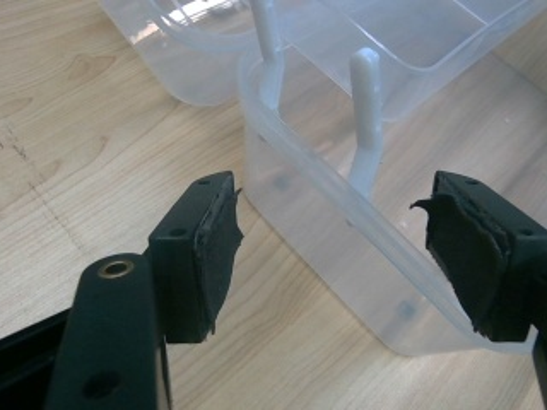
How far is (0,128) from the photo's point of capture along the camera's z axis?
26.6cm

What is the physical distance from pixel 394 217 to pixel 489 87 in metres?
0.185

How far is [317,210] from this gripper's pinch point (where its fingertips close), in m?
0.087

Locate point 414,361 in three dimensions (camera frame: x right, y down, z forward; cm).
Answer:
(8.8, 9.7, 22.3)

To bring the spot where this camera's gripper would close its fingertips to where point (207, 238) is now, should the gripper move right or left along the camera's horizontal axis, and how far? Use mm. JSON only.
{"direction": "left", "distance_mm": 29}

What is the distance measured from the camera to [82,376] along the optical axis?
5.2 centimetres

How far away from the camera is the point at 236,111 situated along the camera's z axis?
29.2cm

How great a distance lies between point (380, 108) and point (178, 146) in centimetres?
17.6

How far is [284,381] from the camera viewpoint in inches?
8.33

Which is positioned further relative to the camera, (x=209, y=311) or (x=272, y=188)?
(x=272, y=188)

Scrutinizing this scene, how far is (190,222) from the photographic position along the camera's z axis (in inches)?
3.25

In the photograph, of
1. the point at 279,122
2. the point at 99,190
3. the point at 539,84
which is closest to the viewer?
the point at 279,122

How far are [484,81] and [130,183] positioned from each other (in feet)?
1.078

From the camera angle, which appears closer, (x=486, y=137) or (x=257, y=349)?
(x=257, y=349)

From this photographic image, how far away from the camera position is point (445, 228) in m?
0.099

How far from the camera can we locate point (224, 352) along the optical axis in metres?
0.216

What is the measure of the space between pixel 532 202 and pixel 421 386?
18.0 cm

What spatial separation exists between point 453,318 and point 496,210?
7.2cm

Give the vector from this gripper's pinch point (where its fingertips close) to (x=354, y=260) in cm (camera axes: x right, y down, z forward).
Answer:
(2.8, 3.4, 8.7)

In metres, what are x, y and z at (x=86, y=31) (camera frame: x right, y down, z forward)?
(-0.149, -0.139, 0.311)

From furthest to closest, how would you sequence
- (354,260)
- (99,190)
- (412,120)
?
1. (412,120)
2. (99,190)
3. (354,260)

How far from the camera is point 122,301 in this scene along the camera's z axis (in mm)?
66

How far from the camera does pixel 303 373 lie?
8.44 inches

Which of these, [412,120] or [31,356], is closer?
[31,356]

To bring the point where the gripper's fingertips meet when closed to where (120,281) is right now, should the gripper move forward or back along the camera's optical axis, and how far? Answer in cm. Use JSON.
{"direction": "back", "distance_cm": 3.5}

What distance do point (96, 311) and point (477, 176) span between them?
0.993 ft

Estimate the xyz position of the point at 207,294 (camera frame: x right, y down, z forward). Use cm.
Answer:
(-1.4, 1.9, 8.2)
